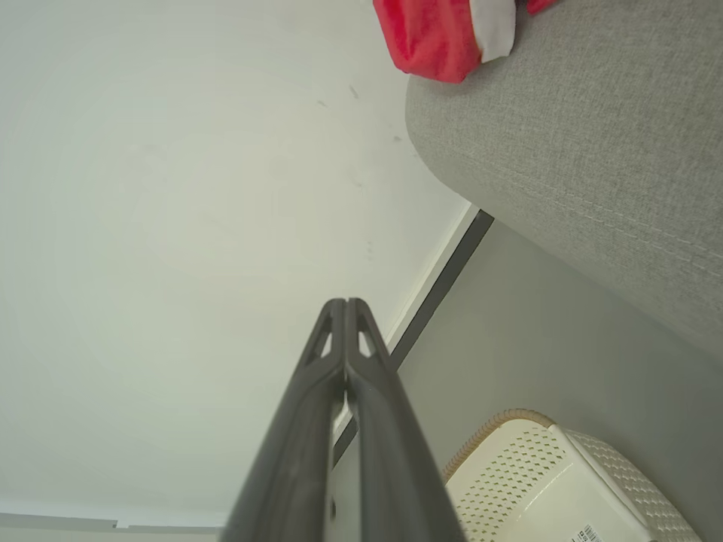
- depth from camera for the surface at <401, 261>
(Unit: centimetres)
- About 71 centimetres
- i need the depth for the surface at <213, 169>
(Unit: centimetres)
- About 56 centimetres
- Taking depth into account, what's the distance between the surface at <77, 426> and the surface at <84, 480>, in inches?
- About 8 inches
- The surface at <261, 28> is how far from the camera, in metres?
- About 0.49 metres
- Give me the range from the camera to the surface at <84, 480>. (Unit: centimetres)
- About 81 centimetres
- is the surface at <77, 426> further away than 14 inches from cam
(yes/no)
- Yes
